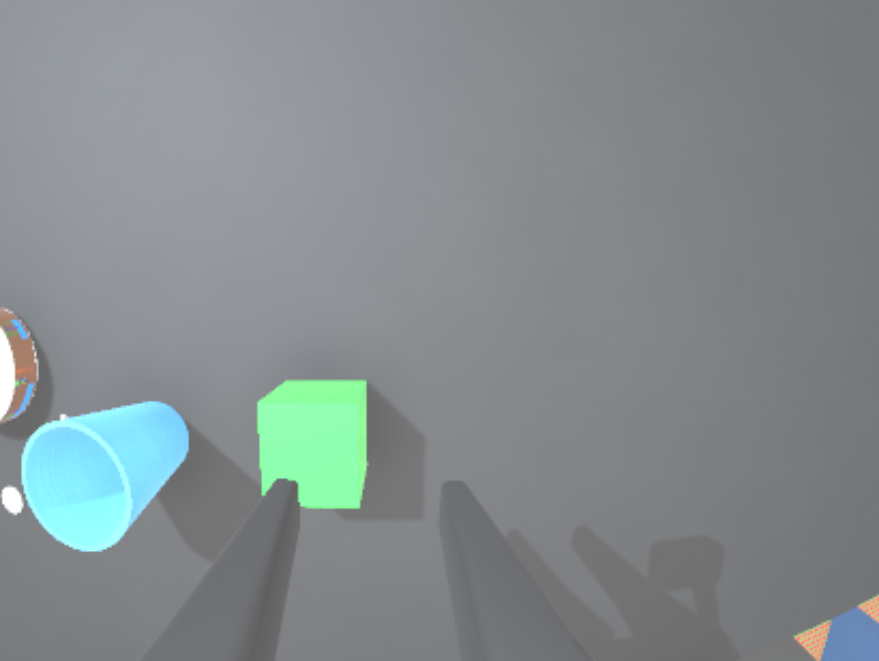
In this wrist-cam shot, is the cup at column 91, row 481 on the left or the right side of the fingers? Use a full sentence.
For alignment with the cup at column 91, row 481, the direction of travel is left.

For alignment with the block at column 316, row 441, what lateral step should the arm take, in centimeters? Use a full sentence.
The sideways correction needed to align the end effector with the block at column 316, row 441 is 2.7 cm left.

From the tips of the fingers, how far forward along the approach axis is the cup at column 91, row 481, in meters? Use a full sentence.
The gripper's remaining advance to be level with the cup at column 91, row 481 is 0.127 m.

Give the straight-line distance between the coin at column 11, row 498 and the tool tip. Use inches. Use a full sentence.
Right now, the coin at column 11, row 498 is 14.1 in from the gripper tips.

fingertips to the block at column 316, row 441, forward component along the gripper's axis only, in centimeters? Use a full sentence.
Measured along the approach axis, the fingertips are short of the block at column 316, row 441 by 11.1 cm.

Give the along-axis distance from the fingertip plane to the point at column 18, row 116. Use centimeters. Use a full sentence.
In the pointing direction, the distance still to close between the jaws and the point at column 18, row 116 is 23.2 cm.

